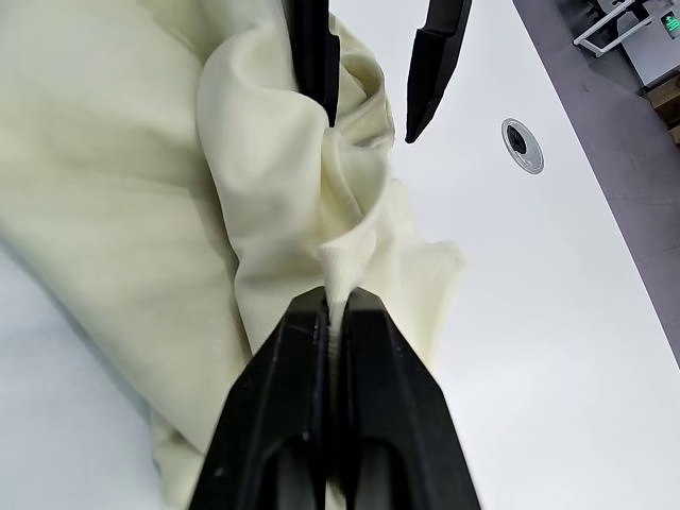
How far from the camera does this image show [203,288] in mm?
126

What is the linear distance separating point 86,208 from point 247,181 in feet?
0.190

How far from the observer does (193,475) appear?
0.349 ft

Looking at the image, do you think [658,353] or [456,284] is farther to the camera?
[658,353]

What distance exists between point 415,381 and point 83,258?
0.384 feet

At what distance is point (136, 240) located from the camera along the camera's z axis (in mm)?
122

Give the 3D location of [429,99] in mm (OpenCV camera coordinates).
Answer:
(48, -91, 170)

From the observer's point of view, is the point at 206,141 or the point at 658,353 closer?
the point at 206,141

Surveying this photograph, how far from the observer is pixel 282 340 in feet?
0.225

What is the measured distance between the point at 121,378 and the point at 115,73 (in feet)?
0.394

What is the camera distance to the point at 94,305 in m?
0.109

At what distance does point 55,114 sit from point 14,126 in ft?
0.046

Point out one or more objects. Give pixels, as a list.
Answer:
- T-shirt [346,255]

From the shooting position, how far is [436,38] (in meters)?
0.159

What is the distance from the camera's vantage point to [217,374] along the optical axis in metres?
0.117

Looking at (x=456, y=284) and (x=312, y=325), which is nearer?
(x=312, y=325)

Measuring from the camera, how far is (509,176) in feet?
0.914

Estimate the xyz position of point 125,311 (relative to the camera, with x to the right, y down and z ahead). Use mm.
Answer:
(-74, 14, 112)
